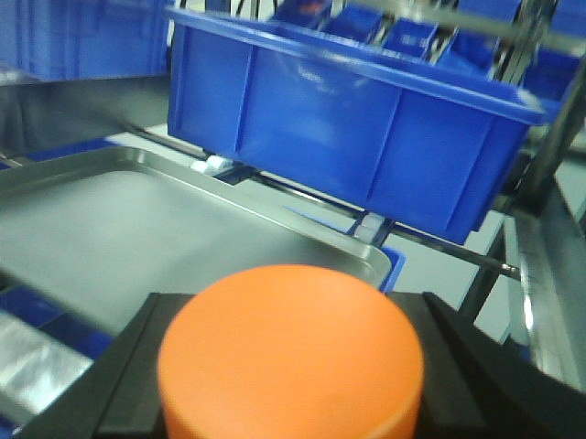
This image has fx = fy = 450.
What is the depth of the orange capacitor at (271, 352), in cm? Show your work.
Real span ≈ 4.6 cm
Edges: (160, 352), (421, 352)
Span in pixels = 421 − 160 = 261 px
Depth = focal length × real span ÷ span in pixels = 450 × 4.6 ÷ 261 = 7.9 cm
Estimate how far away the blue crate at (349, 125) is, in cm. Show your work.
Real span ≈ 45.0 cm
Edges: (172, 75), (507, 170)
Span in pixels = √((507 − 172)² + (170 − 75)²) = 348 px
Depth = focal length × real span ÷ span in pixels = 450 × 45.0 ÷ 348 = 58.2 cm
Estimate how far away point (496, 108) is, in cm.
47.6
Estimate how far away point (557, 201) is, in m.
0.654
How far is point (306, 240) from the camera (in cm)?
46.1
